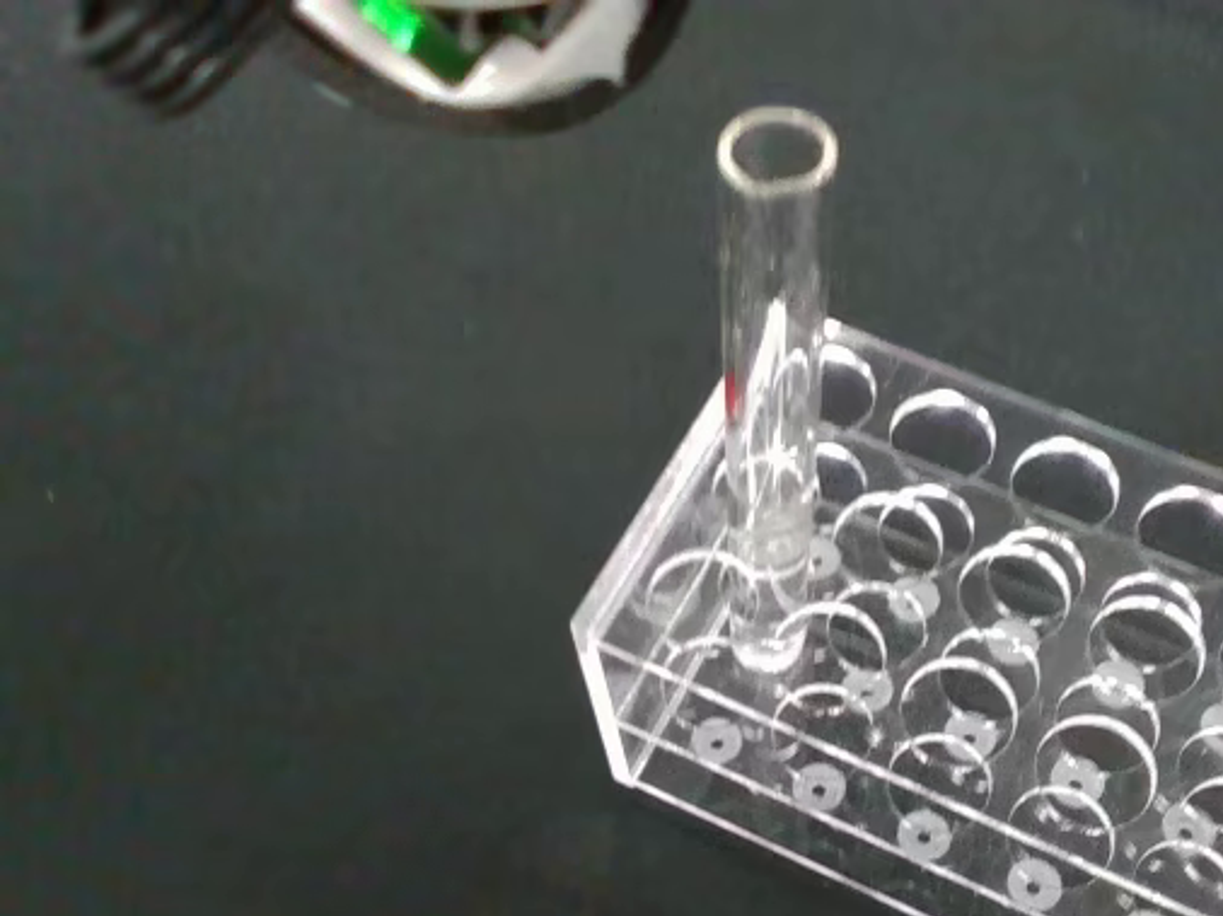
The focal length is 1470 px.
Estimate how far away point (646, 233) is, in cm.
38.1
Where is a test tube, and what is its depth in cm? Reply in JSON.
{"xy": [777, 151], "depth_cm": 19.9}
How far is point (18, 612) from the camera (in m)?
0.329
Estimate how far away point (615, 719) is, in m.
0.277
